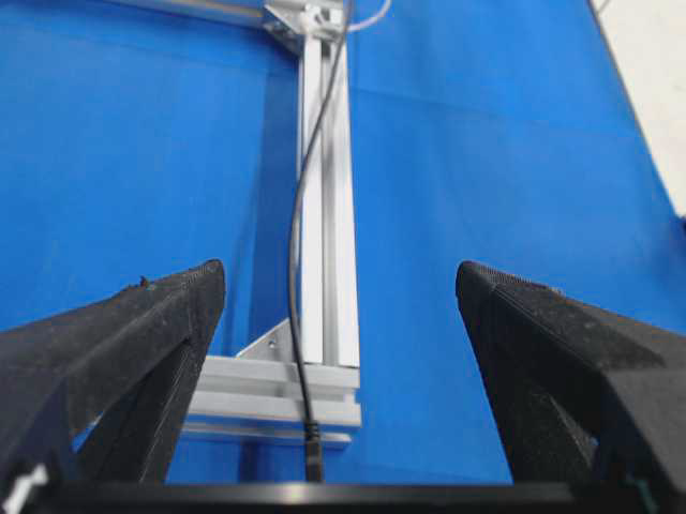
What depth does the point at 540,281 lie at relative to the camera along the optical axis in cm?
42.2

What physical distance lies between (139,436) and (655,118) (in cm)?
56.9

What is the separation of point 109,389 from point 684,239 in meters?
0.481

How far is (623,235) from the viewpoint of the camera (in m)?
0.469

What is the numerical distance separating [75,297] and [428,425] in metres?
0.187

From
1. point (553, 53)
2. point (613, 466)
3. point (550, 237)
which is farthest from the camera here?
point (553, 53)

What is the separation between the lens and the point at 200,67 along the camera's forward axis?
18.64 inches

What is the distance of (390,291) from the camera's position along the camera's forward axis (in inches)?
15.32

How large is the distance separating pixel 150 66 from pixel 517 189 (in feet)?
0.867

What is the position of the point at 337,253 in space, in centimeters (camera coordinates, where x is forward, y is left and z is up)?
(35.2, -0.3, 0.0)

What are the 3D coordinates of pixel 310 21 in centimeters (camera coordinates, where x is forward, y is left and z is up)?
(47.7, 1.4, 16.1)

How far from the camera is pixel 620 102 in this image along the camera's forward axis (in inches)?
22.72

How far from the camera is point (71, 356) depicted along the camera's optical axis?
0.279ft

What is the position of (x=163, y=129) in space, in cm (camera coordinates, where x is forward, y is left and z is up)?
(42.7, 10.5, 7.7)

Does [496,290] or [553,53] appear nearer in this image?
[496,290]

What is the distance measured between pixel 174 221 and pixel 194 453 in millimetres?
137

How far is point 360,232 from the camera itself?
1.353 feet

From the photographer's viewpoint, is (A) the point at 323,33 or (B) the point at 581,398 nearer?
(B) the point at 581,398

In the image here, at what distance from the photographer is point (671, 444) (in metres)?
0.071

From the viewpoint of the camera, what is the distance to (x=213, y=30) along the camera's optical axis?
50.4cm

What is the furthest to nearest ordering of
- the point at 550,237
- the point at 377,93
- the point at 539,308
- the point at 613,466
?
the point at 377,93, the point at 550,237, the point at 539,308, the point at 613,466

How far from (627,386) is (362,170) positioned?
37.5 cm
